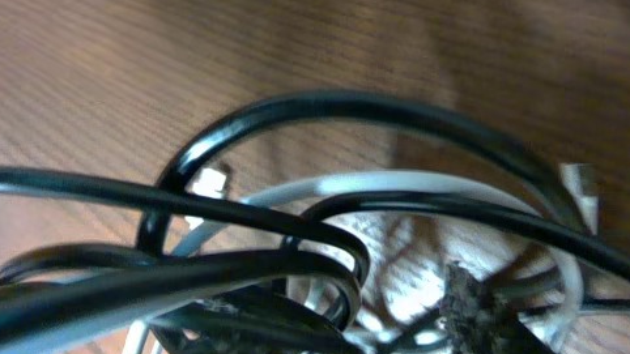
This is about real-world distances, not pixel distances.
Distance between pixel (99, 209) and pixel (66, 170) please 2.9cm
Measure how far pixel (150, 128) and pixel (503, 288) are from each other. 14.1cm
How far is pixel (73, 30) from me, looking through this camera? 19.1cm
Checking: how far is pixel (66, 170) from my camera right now? 21.0cm
What distance separates pixel (609, 341) from pixel (218, 338)? 9.3cm
What depth does the camera see pixel (150, 128) at? 17.4cm
Camera-to-pixel (218, 338) range? 7.0cm
Of pixel (503, 288) and pixel (99, 209), which has the smaller depth? pixel (503, 288)
